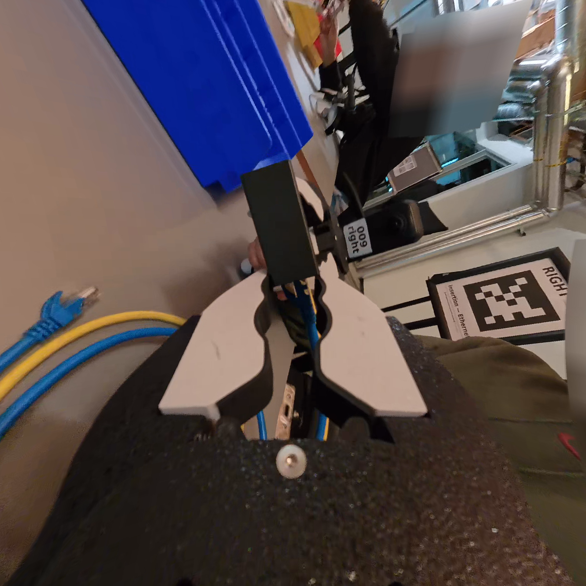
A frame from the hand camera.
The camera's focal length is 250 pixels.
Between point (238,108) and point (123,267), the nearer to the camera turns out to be point (123,267).
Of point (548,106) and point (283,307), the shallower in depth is point (283,307).
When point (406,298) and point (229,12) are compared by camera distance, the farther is point (406,298).
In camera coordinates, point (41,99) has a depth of 16.8 cm.
